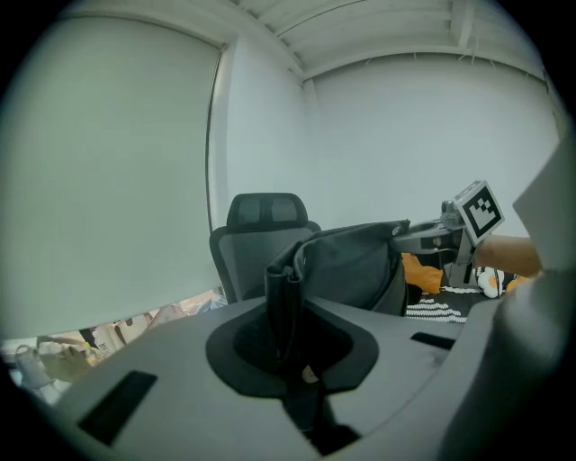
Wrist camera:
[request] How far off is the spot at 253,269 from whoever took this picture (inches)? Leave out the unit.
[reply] 25.3
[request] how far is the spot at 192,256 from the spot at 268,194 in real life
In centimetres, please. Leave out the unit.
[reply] 61.4
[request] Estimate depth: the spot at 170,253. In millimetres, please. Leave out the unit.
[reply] 640
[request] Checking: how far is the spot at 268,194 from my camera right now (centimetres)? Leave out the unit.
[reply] 68.1
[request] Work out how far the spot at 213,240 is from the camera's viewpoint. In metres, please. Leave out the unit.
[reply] 0.598
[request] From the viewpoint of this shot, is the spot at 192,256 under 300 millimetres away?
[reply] no
